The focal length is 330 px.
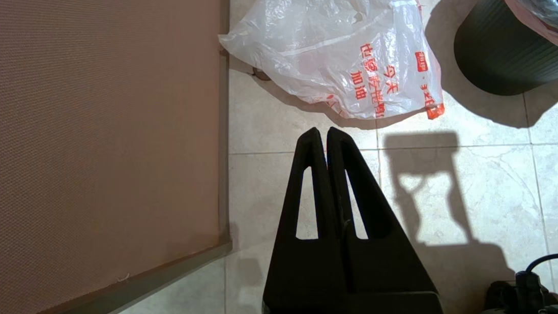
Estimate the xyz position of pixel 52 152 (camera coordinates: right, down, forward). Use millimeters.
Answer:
(-176, -3, 266)

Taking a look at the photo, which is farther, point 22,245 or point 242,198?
point 242,198

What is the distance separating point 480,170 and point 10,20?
2.358 feet

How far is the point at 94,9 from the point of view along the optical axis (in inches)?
12.31

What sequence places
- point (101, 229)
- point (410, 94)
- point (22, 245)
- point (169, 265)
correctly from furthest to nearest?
point (410, 94), point (169, 265), point (101, 229), point (22, 245)

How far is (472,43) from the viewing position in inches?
23.70

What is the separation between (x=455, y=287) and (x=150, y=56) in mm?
639

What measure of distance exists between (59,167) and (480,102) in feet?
2.35

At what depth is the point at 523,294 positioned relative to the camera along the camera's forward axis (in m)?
0.41

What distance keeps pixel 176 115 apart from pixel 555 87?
73.8 cm

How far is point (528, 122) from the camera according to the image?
0.65 m

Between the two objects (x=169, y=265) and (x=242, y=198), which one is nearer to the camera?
(x=169, y=265)

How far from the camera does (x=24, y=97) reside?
24.5 cm

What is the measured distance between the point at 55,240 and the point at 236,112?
1.530ft

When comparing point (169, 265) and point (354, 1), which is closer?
point (169, 265)

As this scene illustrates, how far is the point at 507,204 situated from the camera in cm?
62.4

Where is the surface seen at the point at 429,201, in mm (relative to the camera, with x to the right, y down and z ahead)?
(292, 86, 638)

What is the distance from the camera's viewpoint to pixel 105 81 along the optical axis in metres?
0.32

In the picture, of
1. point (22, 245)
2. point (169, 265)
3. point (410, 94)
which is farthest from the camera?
point (410, 94)

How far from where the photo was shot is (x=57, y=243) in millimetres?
270

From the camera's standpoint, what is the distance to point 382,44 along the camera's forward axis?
1.844 feet

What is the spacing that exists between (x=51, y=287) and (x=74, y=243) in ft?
0.12

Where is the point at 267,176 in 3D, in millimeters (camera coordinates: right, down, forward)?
(-23, 40, 669)
